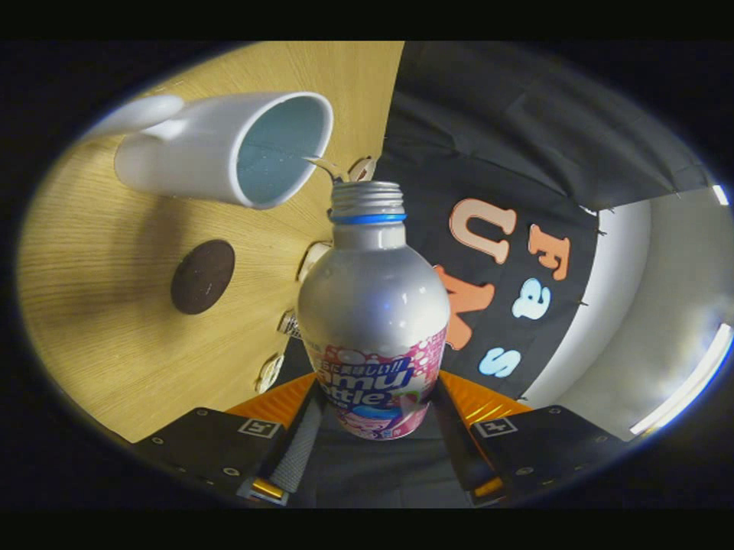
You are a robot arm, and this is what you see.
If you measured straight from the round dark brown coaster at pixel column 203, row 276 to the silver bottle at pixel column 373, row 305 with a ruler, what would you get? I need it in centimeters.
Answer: Roughly 21.9 centimeters.
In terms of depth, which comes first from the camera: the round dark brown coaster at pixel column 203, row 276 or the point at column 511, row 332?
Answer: Should be the round dark brown coaster at pixel column 203, row 276.
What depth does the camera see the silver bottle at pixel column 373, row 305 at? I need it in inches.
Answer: Somewhere near 3.4 inches.
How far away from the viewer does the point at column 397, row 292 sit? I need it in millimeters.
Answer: The depth is 88 millimeters.
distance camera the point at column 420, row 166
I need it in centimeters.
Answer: Approximately 77.2 centimeters.
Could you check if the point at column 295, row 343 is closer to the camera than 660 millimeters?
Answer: nope
